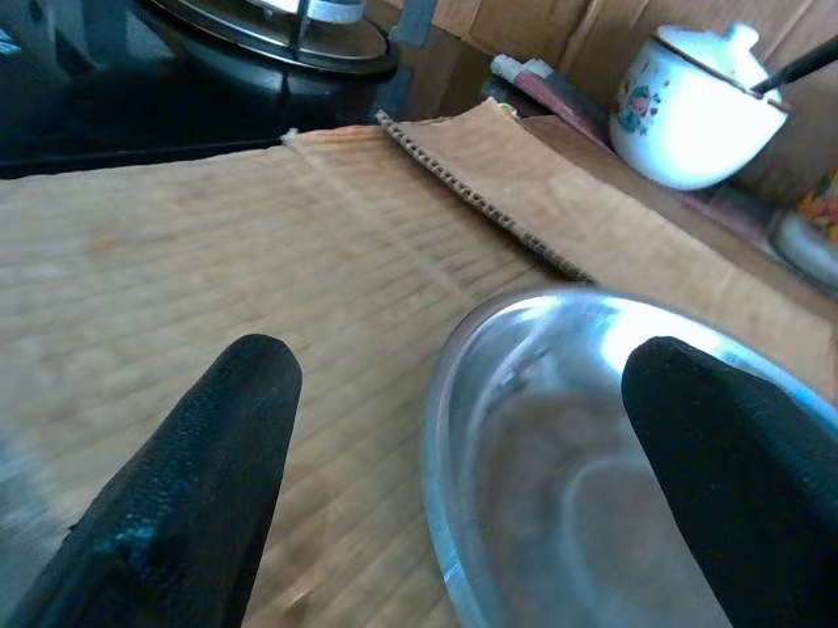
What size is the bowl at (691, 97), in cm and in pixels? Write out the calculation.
Real size ~ 11.2 cm
Edge pixels: (640, 50), (755, 155)
Size in the image = sqrt((755 - 640)**2 + (155 - 50)**2) = 156 px
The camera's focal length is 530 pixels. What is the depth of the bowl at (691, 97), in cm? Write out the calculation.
Distance = focal length * real size / size in the image = 530 * 11.2 / 156 = 38.1 cm
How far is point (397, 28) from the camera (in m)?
0.408
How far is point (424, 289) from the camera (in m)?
0.195
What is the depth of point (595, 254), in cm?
25.2
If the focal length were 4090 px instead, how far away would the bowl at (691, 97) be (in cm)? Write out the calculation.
Distance = focal length * real size / size in the image = 4090 * 11.2 / 156 = 293.6 cm
